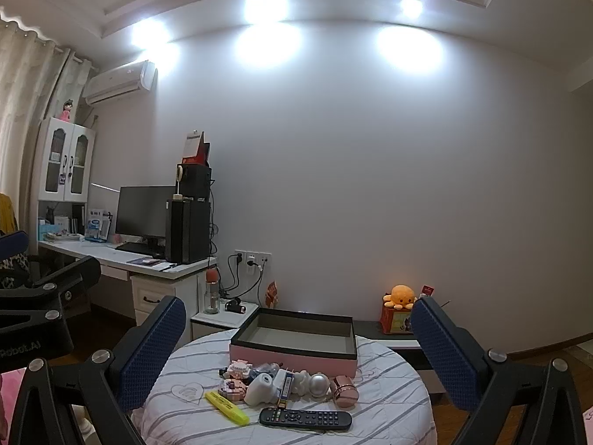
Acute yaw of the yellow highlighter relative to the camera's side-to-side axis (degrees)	37
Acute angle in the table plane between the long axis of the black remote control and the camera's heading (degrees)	86
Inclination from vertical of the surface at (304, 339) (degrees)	88
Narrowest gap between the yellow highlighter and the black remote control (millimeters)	22
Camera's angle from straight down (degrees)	89
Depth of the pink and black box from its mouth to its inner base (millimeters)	51
